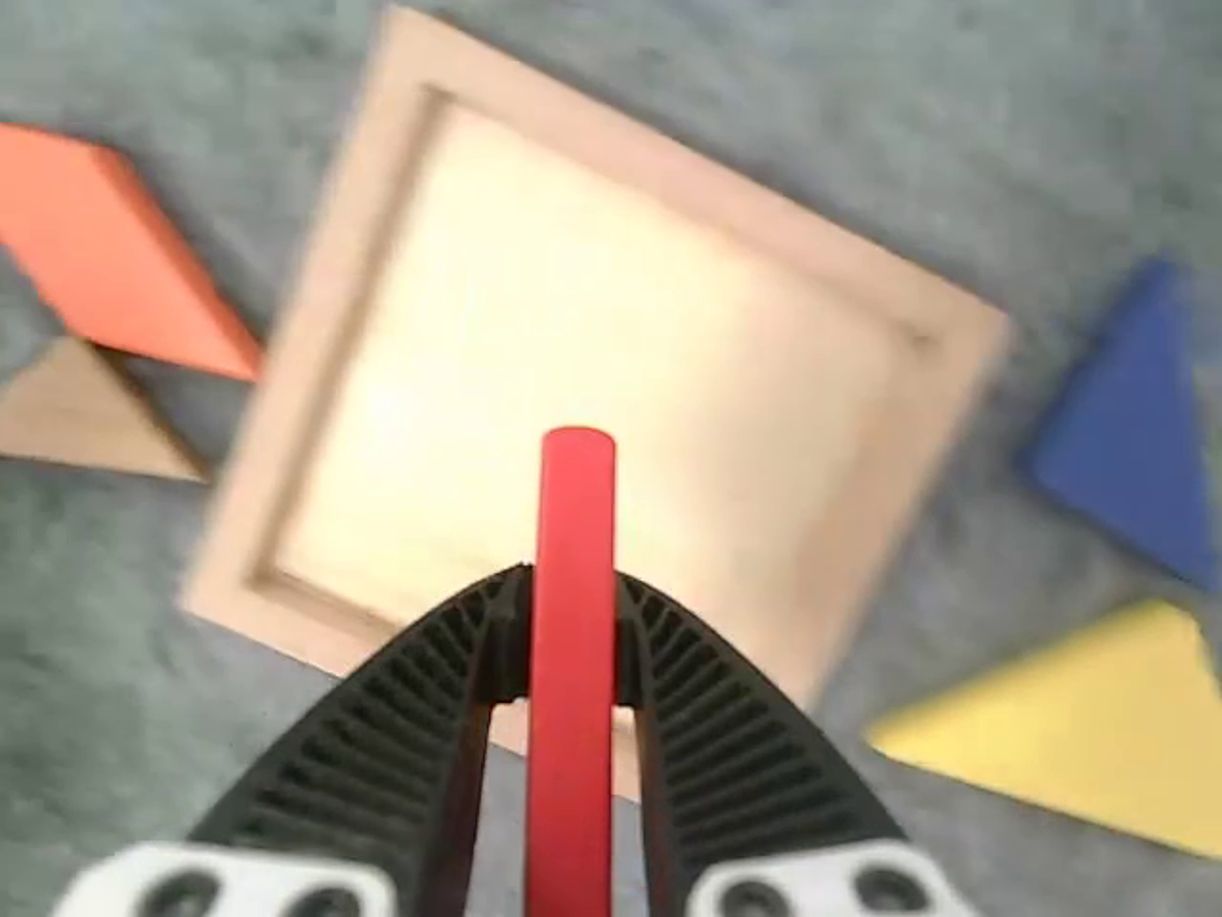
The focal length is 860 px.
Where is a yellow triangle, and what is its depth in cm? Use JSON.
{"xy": [1079, 734], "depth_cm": 18.7}
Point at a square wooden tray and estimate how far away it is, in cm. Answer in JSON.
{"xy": [611, 325], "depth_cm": 17.9}
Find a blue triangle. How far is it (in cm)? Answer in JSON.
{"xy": [1137, 430], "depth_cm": 17.2}
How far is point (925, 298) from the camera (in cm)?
16.9
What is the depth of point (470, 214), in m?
0.177
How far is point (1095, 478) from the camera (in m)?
0.176
